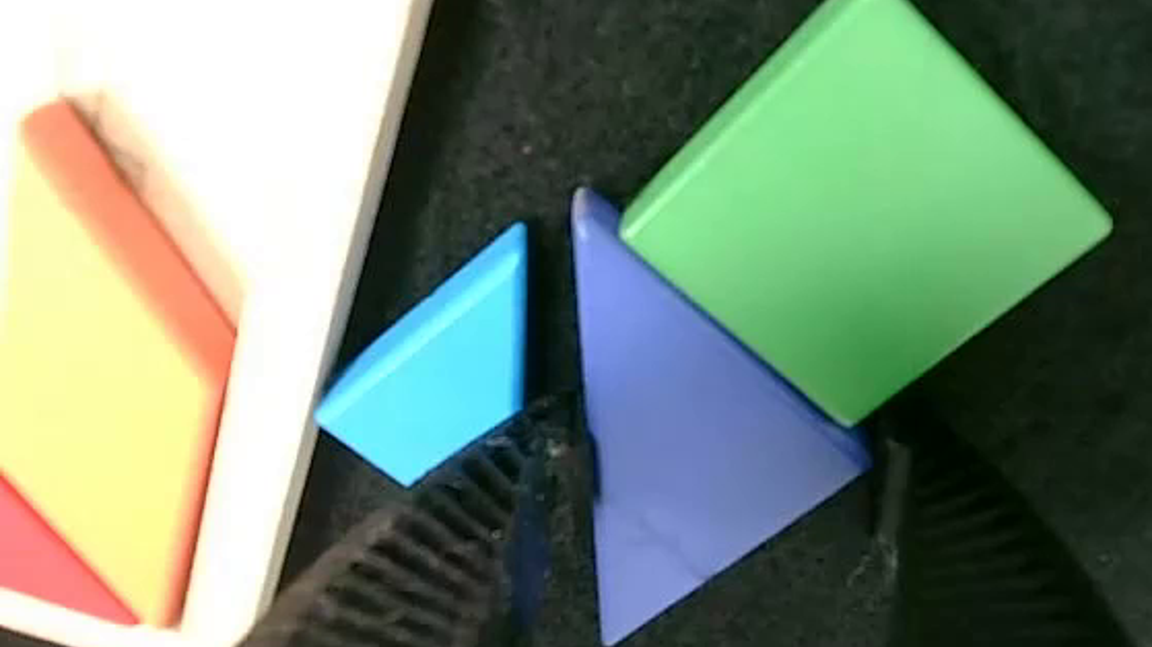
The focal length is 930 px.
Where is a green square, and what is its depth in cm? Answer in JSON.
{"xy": [862, 209], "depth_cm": 9.1}
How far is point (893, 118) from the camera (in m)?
0.086
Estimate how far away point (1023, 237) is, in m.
0.091
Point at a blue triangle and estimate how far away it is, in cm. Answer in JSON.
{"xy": [437, 382], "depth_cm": 11.0}
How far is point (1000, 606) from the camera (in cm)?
8.9
